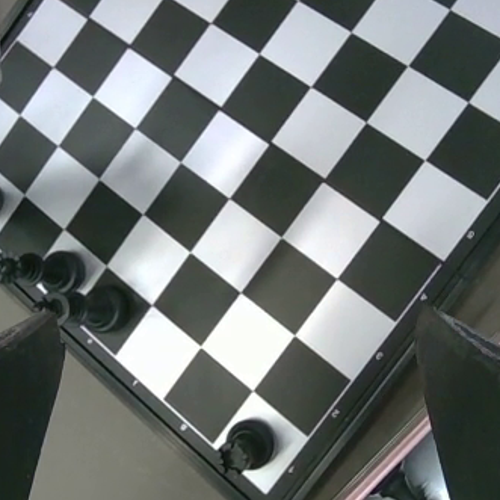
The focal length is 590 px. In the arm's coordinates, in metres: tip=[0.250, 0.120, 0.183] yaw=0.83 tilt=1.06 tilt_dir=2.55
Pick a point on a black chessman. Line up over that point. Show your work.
Black chessman: pixel (246, 450)
Going straight down, the gripper lands at: (319, 335)
Gap right in the image ≈ -0.029 m
Gap up in the image ≈ -0.052 m
Image right, in the arm's axes = (cos(yaw), sin(yaw)) = (cos(0.83), sin(0.83)) = (0.675, 0.738)
Image up, in the arm's axes = (-sin(yaw), cos(yaw)) = (-0.738, 0.675)
Move = gap right × image right + gap up × image up = -0.029 × (0.675, 0.738) + (-0.052) × (-0.738, 0.675) = (0.019, -0.057) m
New position = tip + move = (0.250, 0.120) + (0.019, -0.057) = (0.269, 0.063) m
Distance to move = √(0.019² + (-0.057)²) = 0.060 m
Lined up before moving (within 0.02 m)? 0.060 ≥ 0.02, so no
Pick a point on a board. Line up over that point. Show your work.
Board: pixel (287, 97)
Going straight down, the gripper lands at: (319, 335)
Gap right in the image ≈ -0.015 m
Gap up in the image ≈ 0.125 m
Image right, in the arm's axes = (cos(yaw), sin(yaw)) = (cos(0.83), sin(0.83)) = (0.675, 0.738)
Image up, in the arm's axes = (-sin(yaw), cos(yaw)) = (-0.738, 0.675)
Move = gap right × image right + gap up × image up = -0.015 × (0.675, 0.738) + 0.125 × (-0.738, 0.675) = (-0.102, 0.073) m
New position = tip + move = (0.250, 0.120) + (-0.102, 0.073) = (0.148, 0.193) m
Distance to move = √((-0.102)² + 0.073²) = 0.125 m
Lined up before moving (within 0.02 m)? 0.125 ≥ 0.02, so no
